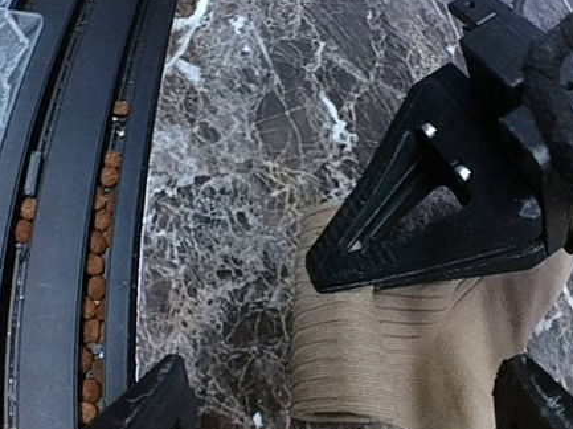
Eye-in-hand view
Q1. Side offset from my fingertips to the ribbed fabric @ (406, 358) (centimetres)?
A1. 2.4 cm to the right to line up with the ribbed fabric @ (406, 358).

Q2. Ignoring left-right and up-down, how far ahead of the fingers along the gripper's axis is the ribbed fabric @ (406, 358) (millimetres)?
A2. Still 57 mm.

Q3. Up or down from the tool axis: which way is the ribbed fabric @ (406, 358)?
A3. In the tool frame, the vertical direction toward the ribbed fabric @ (406, 358) is down.

